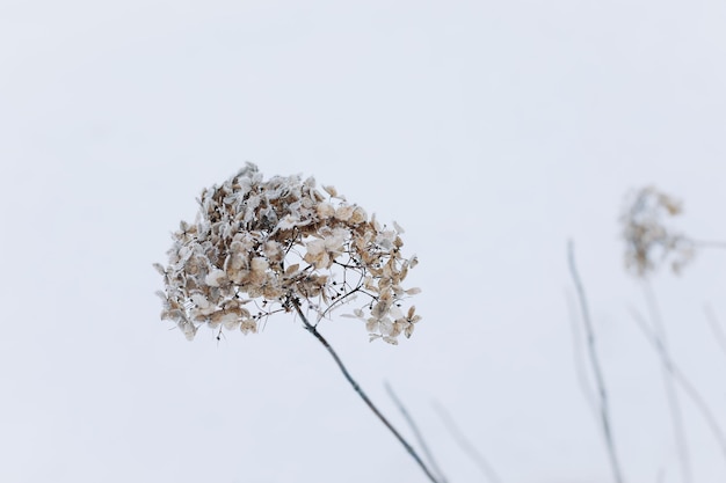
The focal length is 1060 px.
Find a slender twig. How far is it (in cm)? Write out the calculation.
Location: (580, 357)
Opposite edges: (567, 293), (595, 417)
Apparent span = sqrt((595 - 567)**2 + (417 - 293)**2) = 127 px
Physical span ~ 10.0 cm
Distance from the camera = focal length * physical span / apparent span = 1060 * 10.0 / 127 = 83.5 cm
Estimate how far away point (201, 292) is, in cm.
68.8
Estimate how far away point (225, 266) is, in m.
0.67
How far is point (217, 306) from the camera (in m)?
0.68
